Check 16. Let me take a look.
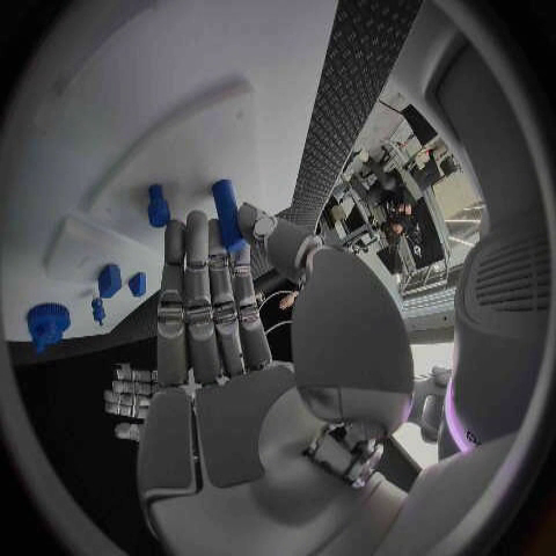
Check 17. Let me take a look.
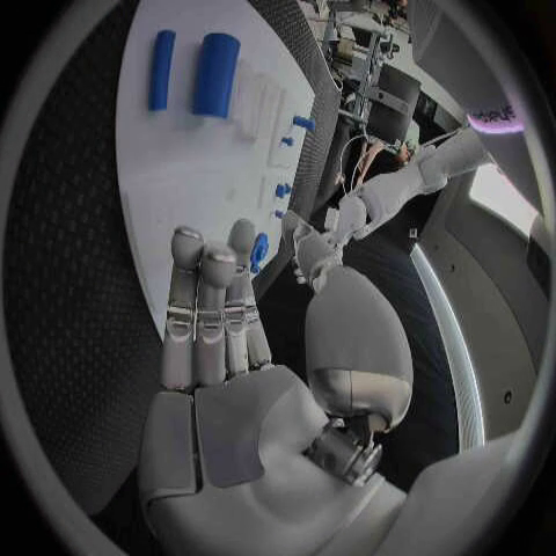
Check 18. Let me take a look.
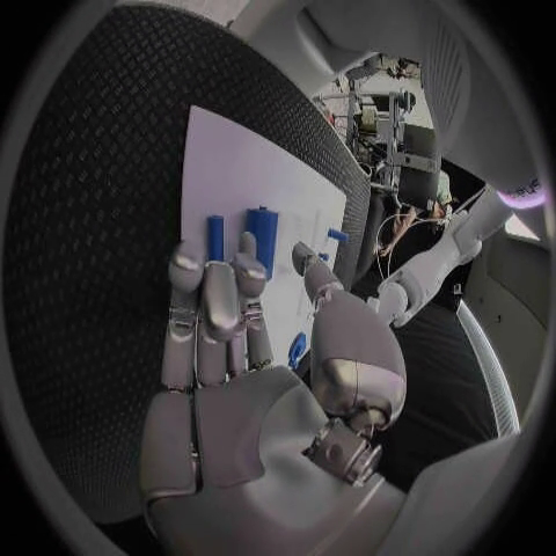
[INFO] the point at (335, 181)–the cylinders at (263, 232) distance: 25.2 cm.
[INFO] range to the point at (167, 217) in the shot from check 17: 12.6 cm.
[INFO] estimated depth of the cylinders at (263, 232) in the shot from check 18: 14.6 cm.
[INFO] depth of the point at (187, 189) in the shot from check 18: 11.0 cm.
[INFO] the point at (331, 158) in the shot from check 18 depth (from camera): 27.2 cm.
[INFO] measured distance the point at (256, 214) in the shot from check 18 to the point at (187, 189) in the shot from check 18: 6.5 cm.
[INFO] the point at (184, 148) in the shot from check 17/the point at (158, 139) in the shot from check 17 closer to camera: The point at (158, 139) in the shot from check 17.
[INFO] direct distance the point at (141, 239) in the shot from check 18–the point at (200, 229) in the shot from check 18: 5.2 cm.
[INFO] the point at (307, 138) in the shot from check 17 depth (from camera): 35.3 cm.
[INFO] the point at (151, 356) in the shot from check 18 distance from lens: 11.7 cm.
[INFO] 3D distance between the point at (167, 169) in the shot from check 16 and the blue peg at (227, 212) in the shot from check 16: 4.7 cm.
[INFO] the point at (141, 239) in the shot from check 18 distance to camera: 9.4 cm.
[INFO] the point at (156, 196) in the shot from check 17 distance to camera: 10.8 cm.
